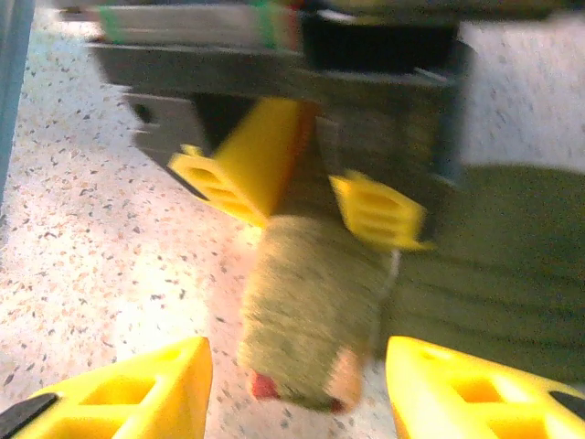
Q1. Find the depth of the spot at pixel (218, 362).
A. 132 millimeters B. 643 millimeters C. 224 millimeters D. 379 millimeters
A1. A

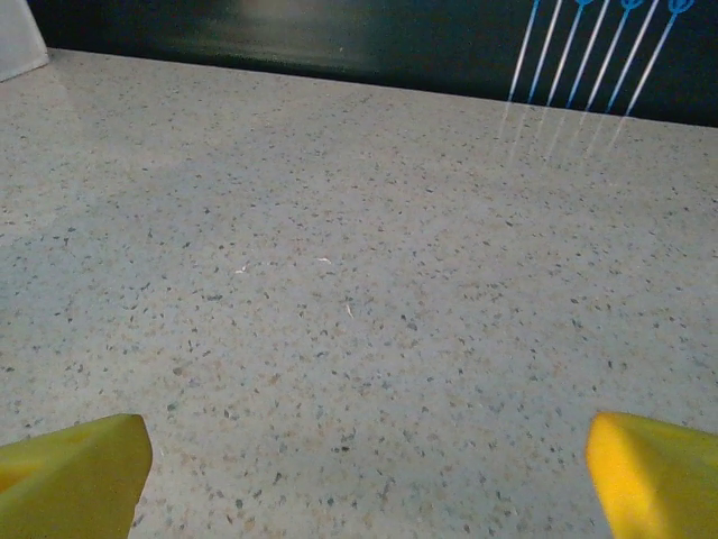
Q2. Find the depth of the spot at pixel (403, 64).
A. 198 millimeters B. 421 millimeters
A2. B

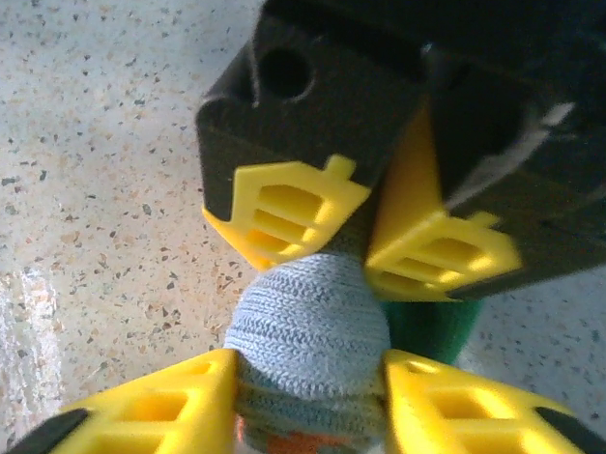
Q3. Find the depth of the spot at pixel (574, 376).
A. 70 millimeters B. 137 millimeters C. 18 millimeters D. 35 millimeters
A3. B

